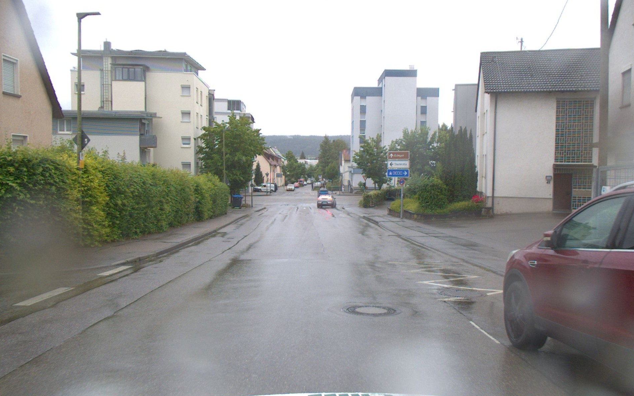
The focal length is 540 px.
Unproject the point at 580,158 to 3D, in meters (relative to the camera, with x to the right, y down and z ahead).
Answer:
(14.98, -2.15, 30.29)

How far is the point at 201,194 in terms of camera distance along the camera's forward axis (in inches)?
1168

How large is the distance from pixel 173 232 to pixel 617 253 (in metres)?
19.9

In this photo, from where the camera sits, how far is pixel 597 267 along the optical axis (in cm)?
432

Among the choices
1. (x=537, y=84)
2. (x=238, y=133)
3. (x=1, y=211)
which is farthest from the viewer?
(x=238, y=133)

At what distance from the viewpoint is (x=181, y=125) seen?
5959cm

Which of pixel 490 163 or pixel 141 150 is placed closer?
pixel 490 163

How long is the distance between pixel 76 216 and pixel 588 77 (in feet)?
93.6

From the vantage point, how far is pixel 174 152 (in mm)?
59692

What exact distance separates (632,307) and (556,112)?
2945 cm

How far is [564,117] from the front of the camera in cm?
3037

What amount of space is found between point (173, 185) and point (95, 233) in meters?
8.13

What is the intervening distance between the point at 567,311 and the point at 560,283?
0.78ft

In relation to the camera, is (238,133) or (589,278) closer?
(589,278)

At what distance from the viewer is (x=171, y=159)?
5972cm

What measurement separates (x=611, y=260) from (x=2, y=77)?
64.6 ft

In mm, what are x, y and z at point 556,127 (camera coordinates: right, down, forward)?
(13701, -3824, 30523)

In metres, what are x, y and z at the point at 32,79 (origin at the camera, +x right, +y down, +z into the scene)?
(-10.81, -4.31, 20.48)

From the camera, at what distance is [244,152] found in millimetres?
60680

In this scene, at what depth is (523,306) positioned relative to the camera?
567 centimetres

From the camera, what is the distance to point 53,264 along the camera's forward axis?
12.4 metres

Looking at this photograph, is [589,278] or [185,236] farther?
[185,236]

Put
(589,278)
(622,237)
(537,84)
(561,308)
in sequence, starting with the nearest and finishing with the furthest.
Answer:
(622,237) < (589,278) < (561,308) < (537,84)
